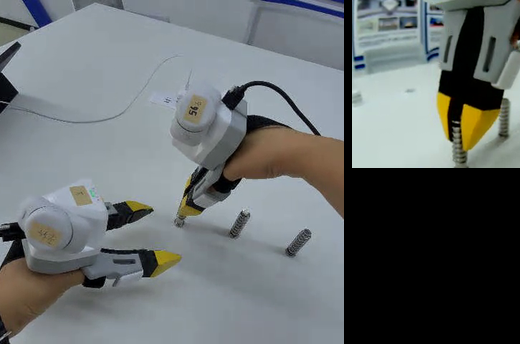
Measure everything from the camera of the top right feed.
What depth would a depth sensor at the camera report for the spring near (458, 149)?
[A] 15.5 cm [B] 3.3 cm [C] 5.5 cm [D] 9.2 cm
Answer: [A]
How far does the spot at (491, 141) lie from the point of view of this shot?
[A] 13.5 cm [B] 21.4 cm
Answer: [B]
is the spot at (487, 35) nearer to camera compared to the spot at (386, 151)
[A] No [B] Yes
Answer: [B]
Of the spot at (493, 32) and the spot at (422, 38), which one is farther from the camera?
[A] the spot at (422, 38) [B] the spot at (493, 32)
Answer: [A]
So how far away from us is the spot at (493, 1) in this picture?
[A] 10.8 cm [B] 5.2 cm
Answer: [A]
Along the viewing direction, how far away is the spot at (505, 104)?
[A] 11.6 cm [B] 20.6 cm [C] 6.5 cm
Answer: [B]
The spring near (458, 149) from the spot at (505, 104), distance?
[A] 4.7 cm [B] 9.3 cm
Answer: [B]
